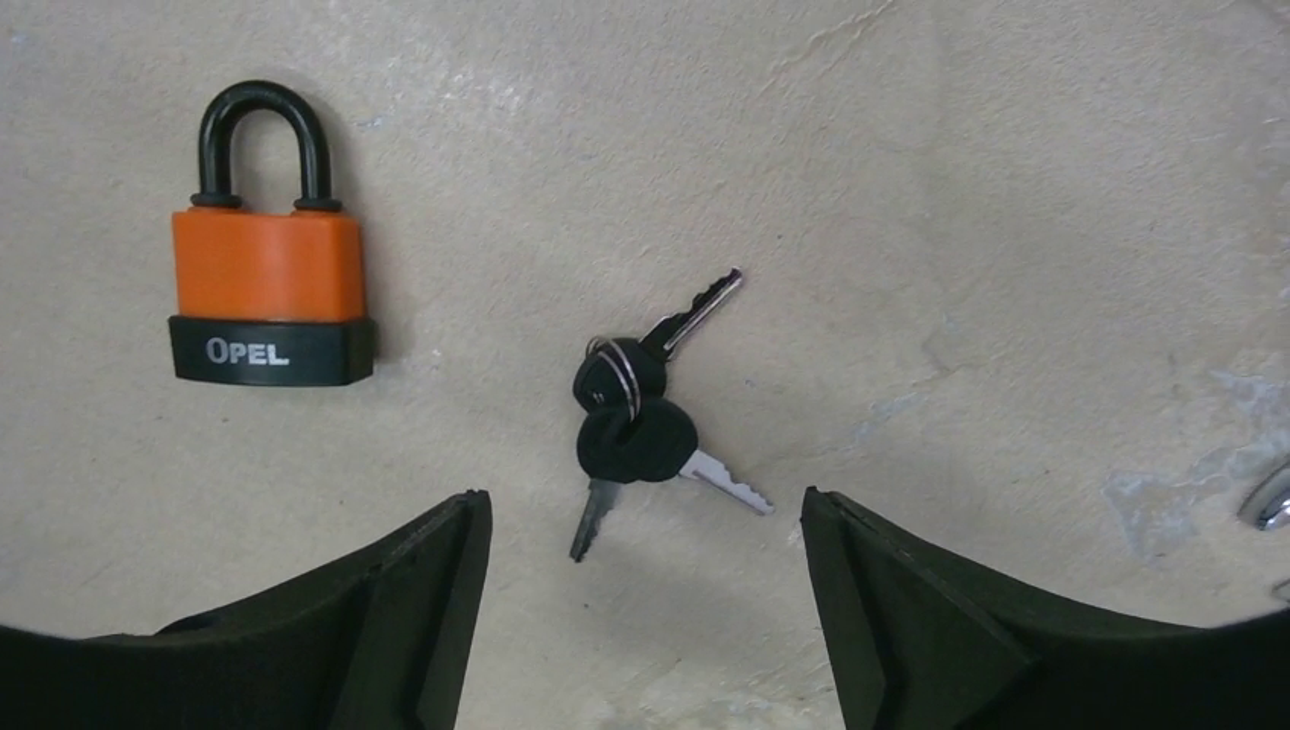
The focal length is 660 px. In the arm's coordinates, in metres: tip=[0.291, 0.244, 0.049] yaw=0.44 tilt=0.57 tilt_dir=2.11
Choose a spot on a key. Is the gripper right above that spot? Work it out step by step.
Key: at (619, 376)
Spot straight below the gripper: (655, 453)
Offset right in the picture: about -0.009 m
Offset up in the picture: about 0.021 m
Picture right, in the arm's axes = (cos(yaw), sin(yaw)) = (cos(0.44), sin(0.44)) = (0.905, 0.426)
Picture up, in the arm's axes = (-sin(yaw), cos(yaw)) = (-0.426, 0.905)
Move = offset right * picture right + offset up * picture up = -0.009 * (0.905, 0.426) + 0.021 * (-0.426, 0.905) = (-0.017, 0.015) m
Target = tip + move = (0.291, 0.244) + (-0.017, 0.015) = (0.274, 0.259) m
Distance to move = sqrt((-0.017)^2 + 0.015^2) = 0.023 m
Lined up (within 0.02 m)? 0.023 >= 0.02, so no
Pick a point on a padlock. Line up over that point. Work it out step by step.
Padlock: at (271, 326)
Spot straight below the gripper: (655, 453)
Offset right in the picture: about -0.091 m
Offset up in the picture: about 0.035 m
Picture right, in the arm's axes = (cos(yaw), sin(yaw)) = (cos(0.44), sin(0.44)) = (0.905, 0.426)
Picture up, in the arm's axes = (-sin(yaw), cos(yaw)) = (-0.426, 0.905)
Move = offset right * picture right + offset up * picture up = -0.091 * (0.905, 0.426) + 0.035 * (-0.426, 0.905) = (-0.097, -0.007) m
Target = tip + move = (0.291, 0.244) + (-0.097, -0.007) = (0.194, 0.237) m
Distance to move = sqrt((-0.097)^2 + (-0.007)^2) = 0.097 m
Lined up before the move (within 0.02 m)? 0.097 >= 0.02, so no
